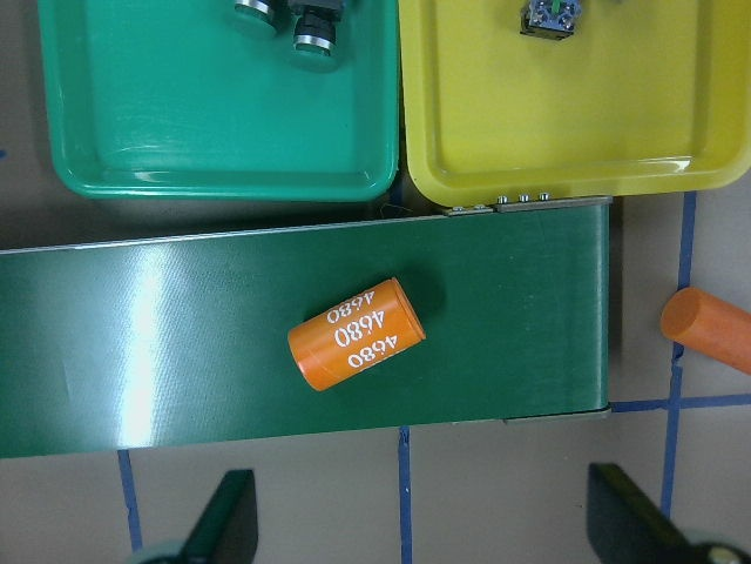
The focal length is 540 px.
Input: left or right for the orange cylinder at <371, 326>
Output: Left.
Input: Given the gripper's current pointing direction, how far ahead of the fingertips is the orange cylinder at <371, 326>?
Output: ~18.9cm.
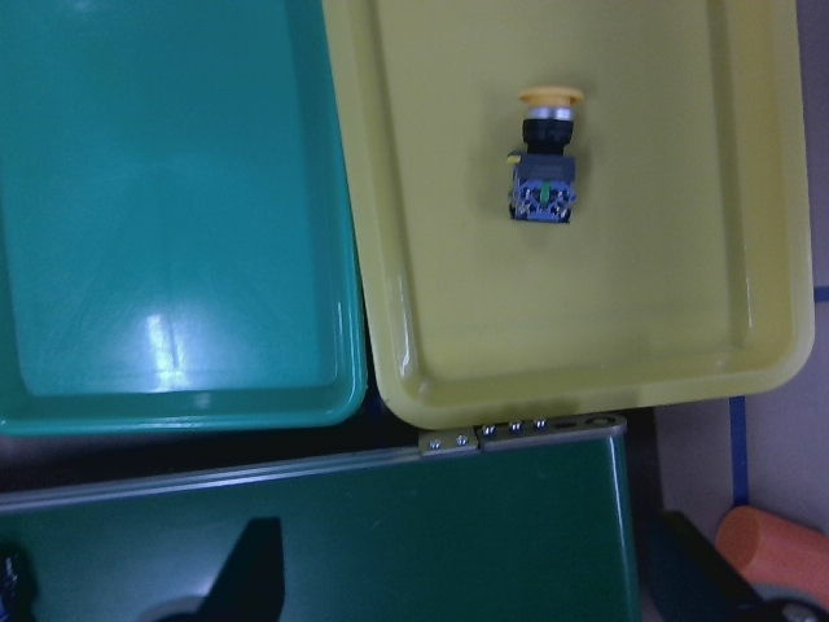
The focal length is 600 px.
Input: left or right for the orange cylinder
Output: Right.
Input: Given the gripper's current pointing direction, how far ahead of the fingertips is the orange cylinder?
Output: ~19.6cm.
